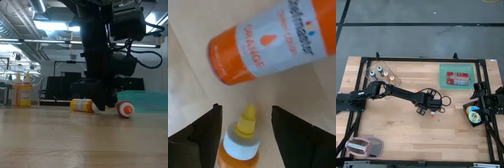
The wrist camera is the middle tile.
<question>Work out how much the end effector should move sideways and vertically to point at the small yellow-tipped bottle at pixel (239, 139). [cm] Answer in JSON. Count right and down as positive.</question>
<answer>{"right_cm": -0.5, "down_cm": 1.8}</answer>
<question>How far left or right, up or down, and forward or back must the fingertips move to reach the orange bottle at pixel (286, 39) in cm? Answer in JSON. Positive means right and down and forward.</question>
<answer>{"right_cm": 1.4, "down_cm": -5.2, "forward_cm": -2.6}</answer>
